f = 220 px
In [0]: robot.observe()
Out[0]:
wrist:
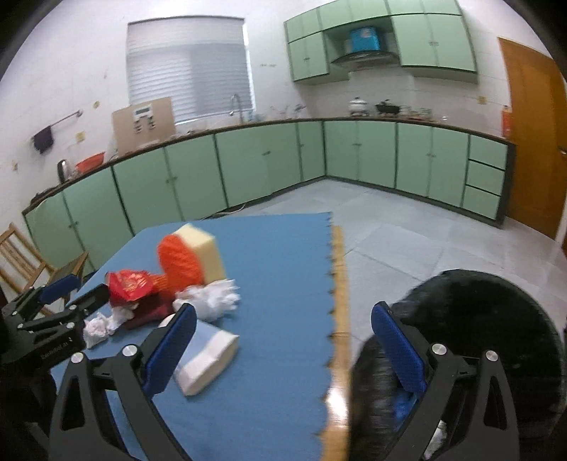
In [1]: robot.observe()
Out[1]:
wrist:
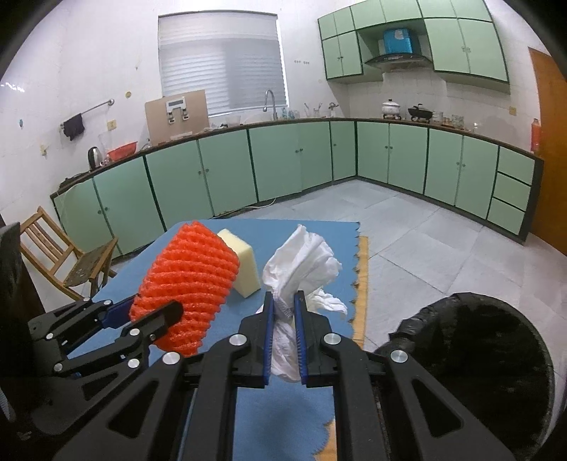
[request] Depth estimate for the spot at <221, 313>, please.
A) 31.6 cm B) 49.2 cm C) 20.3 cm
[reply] A)
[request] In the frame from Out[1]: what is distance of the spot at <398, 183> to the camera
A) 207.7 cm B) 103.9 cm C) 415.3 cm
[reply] A)
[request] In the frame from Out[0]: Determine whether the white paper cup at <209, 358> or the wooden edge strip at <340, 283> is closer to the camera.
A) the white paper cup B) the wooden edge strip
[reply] A)
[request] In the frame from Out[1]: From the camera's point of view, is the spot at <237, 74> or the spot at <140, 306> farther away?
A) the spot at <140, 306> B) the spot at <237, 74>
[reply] B)
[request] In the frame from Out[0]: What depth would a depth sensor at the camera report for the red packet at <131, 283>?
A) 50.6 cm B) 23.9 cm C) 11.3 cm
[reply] B)
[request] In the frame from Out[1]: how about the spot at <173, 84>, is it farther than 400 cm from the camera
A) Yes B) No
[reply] B)
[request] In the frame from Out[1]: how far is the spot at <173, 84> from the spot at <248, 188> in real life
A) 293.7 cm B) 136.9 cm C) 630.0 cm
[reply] B)
